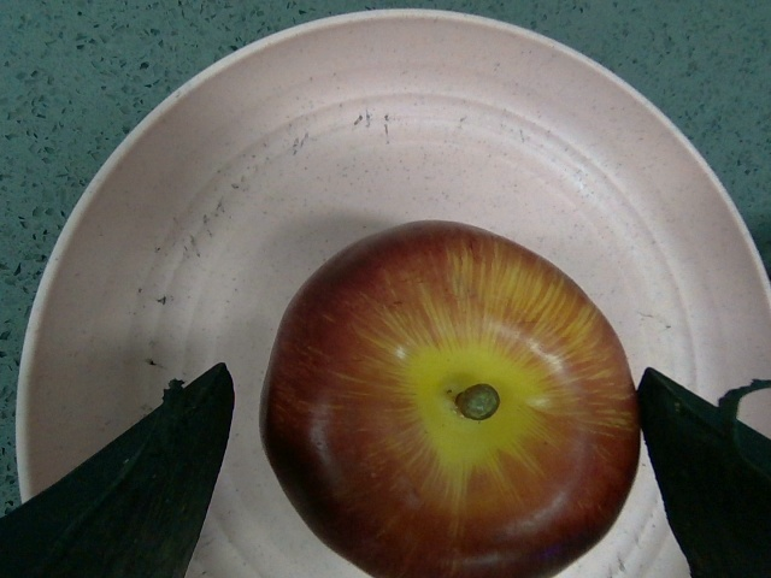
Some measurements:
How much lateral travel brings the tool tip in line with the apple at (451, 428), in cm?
right: 0.1 cm
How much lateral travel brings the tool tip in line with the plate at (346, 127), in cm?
left: 2.2 cm
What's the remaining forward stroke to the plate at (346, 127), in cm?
8.1 cm
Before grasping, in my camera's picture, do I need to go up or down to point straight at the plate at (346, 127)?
up
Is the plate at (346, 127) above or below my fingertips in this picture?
above
